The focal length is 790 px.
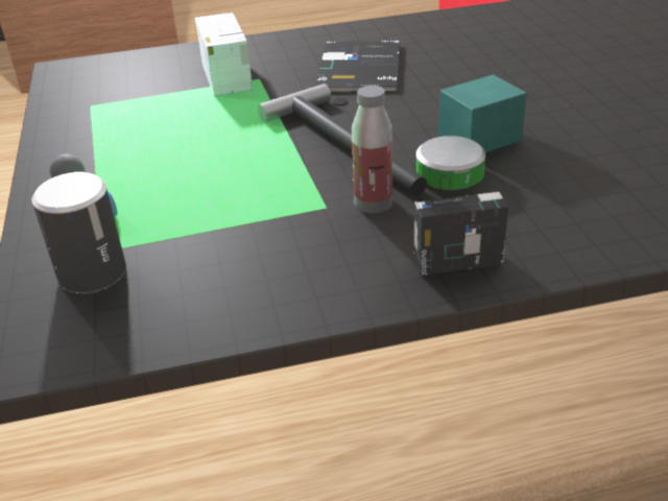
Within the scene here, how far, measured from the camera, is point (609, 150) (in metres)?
1.03

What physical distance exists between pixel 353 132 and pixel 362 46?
1.621ft

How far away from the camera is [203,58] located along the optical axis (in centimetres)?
129.6

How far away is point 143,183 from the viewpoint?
3.363 ft

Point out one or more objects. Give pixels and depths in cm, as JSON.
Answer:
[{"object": "hammer", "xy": [332, 128], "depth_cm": 107.6}, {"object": "can", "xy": [451, 163], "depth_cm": 95.9}, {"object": "box", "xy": [483, 112], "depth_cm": 100.7}, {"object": "book", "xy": [359, 65], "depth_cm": 127.7}]

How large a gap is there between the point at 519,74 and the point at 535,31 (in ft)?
0.61

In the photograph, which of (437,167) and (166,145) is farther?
(166,145)

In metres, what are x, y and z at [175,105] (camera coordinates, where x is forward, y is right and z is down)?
(1.208, -0.241, -0.220)

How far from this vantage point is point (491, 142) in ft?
3.41

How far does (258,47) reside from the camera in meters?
1.38

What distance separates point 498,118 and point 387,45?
380 millimetres

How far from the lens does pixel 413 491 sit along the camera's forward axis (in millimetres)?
1455

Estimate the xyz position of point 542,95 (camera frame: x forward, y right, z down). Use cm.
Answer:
(117.6, 30.9, -23.0)

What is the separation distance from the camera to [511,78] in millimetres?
1228

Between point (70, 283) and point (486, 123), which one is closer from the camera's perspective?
point (70, 283)

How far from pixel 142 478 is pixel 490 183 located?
3.034 feet

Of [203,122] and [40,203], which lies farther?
[203,122]

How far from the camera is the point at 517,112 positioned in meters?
1.03
